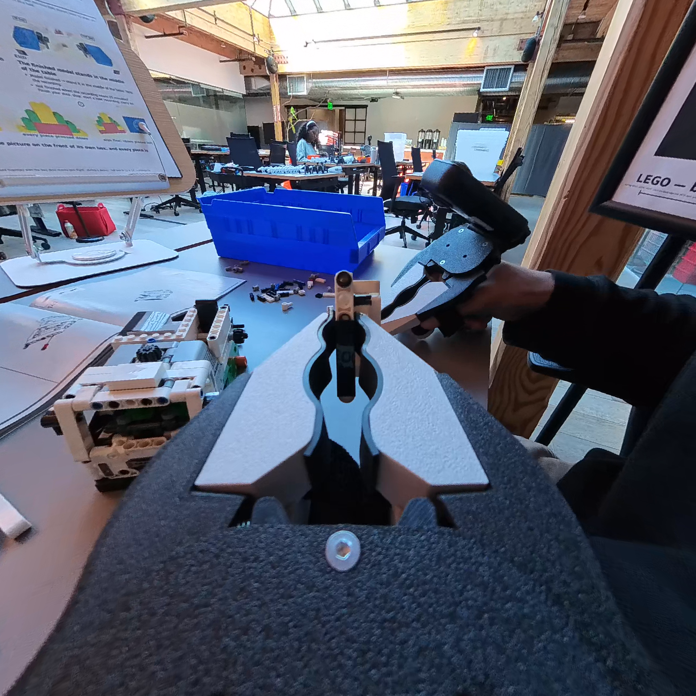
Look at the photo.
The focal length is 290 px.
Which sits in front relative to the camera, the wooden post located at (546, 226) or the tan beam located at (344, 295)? the tan beam
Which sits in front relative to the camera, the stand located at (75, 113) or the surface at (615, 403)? the stand located at (75, 113)
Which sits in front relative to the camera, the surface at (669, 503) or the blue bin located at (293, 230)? the surface at (669, 503)
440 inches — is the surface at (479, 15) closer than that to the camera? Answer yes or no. yes
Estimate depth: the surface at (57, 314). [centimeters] approx. 31.9 centimeters
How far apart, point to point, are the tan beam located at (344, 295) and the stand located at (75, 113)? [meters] approx. 0.565 meters
